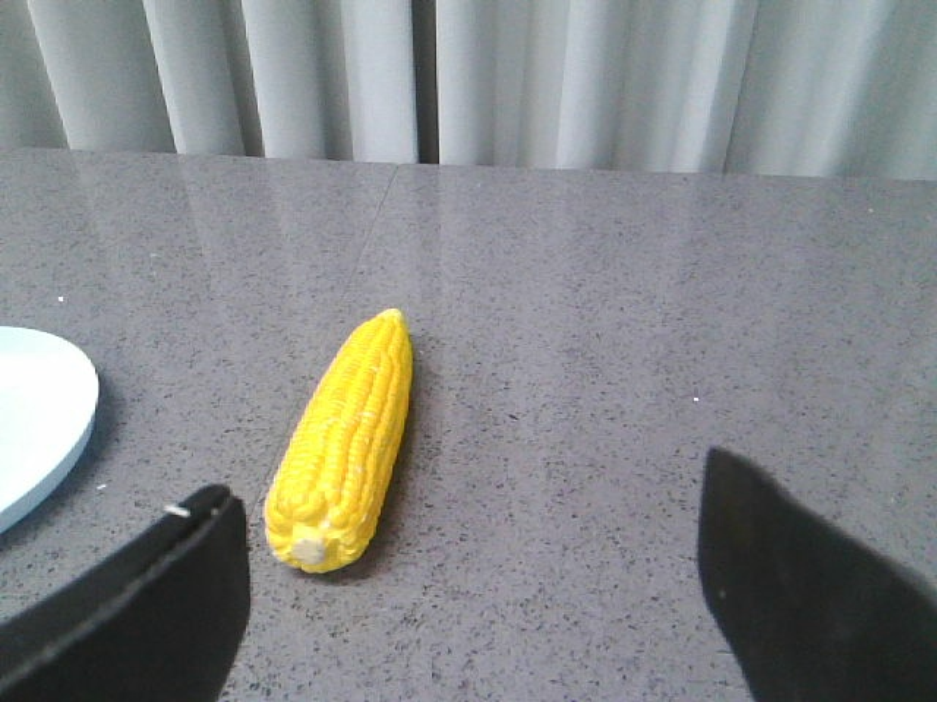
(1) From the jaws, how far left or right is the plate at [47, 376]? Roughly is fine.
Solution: left by 24 cm
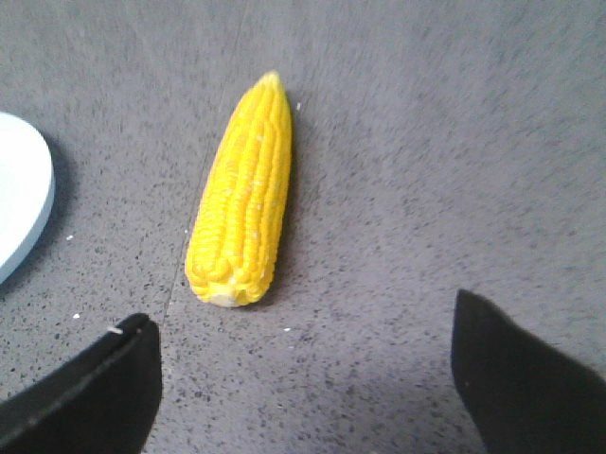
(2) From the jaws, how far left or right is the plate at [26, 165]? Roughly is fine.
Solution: left by 20 cm
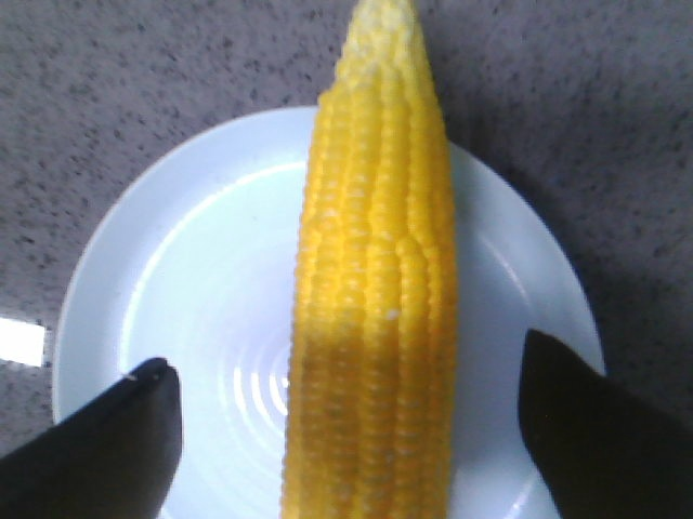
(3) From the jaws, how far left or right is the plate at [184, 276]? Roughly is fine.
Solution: left by 6 cm
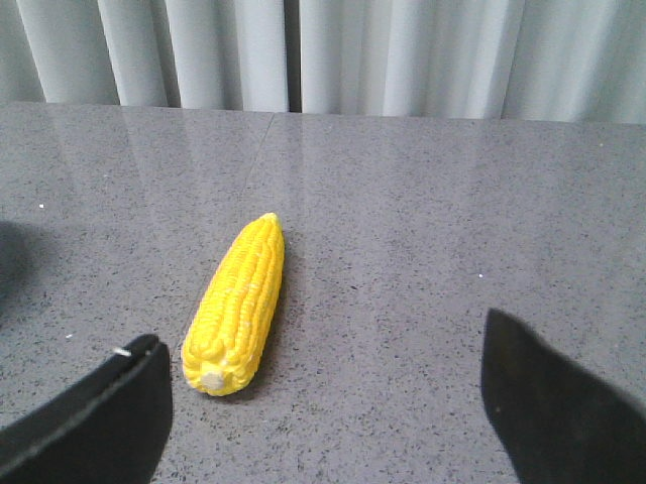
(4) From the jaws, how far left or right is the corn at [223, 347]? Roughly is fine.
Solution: left by 6 cm
